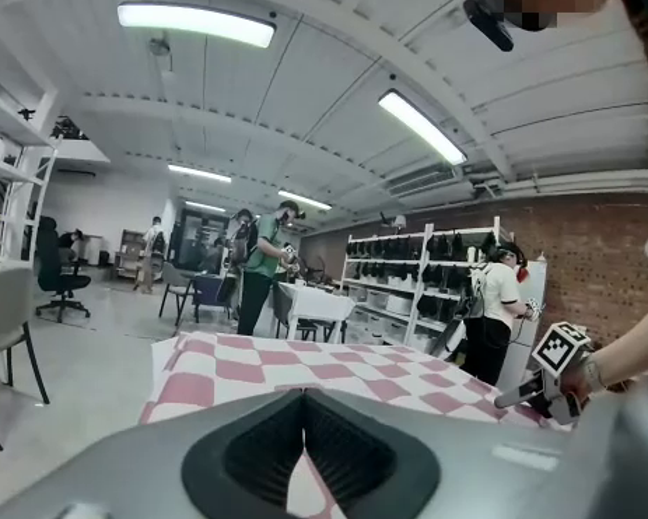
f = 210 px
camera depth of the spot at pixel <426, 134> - 1920 mm
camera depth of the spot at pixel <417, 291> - 2941 mm
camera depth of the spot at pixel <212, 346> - 364 mm
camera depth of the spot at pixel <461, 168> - 2773 mm
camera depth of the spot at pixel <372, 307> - 3643 mm
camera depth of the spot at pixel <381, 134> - 2638 mm
